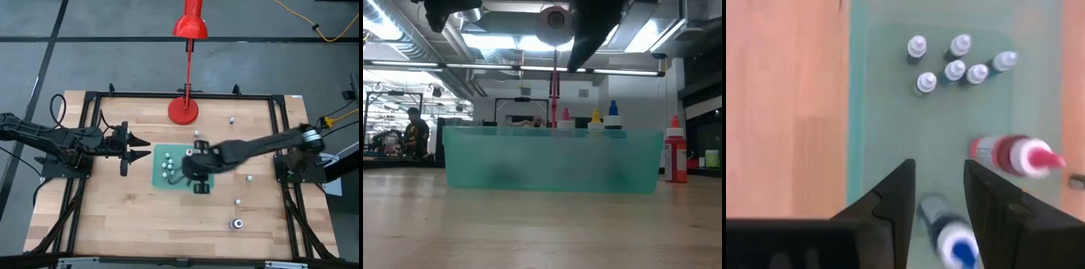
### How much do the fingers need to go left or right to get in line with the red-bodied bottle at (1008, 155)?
Right: 6.3 cm

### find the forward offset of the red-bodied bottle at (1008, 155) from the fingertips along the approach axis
8.6 cm

